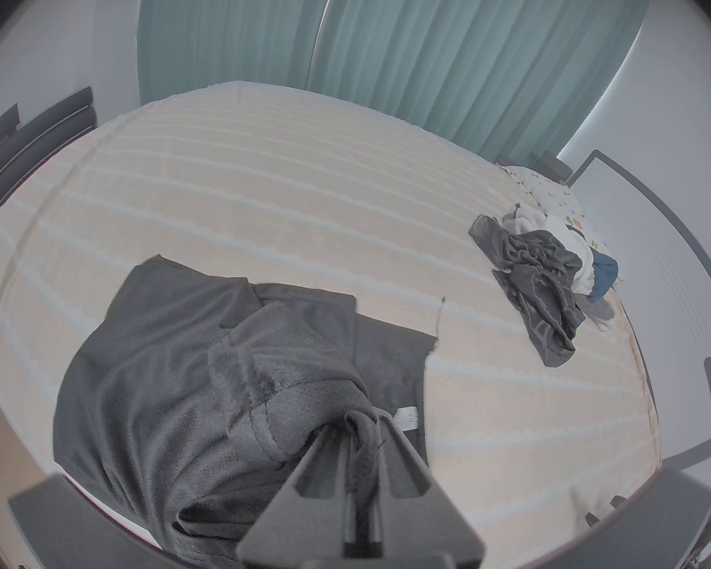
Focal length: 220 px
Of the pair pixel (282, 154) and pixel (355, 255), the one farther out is pixel (282, 154).
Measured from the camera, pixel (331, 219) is 12.0 inches away.
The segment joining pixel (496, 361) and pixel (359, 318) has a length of 7.4 inches.
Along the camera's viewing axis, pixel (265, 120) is 19.6 inches out.
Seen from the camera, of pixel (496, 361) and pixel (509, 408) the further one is pixel (496, 361).
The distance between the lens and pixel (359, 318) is 8.6 inches.
